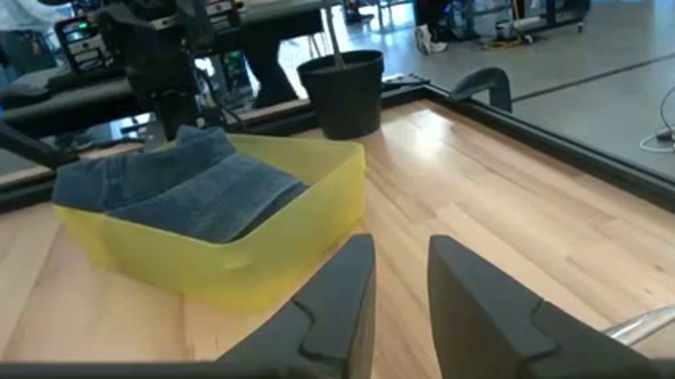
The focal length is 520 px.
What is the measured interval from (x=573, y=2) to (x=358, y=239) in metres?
5.36

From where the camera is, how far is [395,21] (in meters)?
5.31

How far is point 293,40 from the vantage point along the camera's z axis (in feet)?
3.61

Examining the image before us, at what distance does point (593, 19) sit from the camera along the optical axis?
192.69 inches

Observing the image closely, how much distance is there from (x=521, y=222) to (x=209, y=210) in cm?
26.9

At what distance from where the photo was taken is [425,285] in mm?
387

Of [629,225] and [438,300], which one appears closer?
[438,300]

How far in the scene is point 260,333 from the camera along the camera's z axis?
6.6cm

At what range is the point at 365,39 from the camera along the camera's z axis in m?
5.12

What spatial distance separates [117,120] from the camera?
38.90 inches

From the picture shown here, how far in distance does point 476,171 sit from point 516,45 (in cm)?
440.4

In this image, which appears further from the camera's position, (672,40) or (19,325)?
(672,40)

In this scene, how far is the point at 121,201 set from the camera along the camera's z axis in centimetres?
46.6

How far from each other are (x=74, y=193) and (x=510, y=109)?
0.58 meters

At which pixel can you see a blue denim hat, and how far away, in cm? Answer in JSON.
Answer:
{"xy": [177, 190], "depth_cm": 46.3}

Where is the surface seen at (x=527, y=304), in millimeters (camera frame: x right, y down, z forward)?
(27, 17, 74)

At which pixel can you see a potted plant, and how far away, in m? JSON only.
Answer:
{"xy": [339, 94], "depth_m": 0.677}

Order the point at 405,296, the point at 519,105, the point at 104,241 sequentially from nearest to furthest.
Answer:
the point at 405,296 → the point at 104,241 → the point at 519,105

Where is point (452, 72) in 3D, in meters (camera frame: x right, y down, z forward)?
(0.939, -0.949, 4.111)
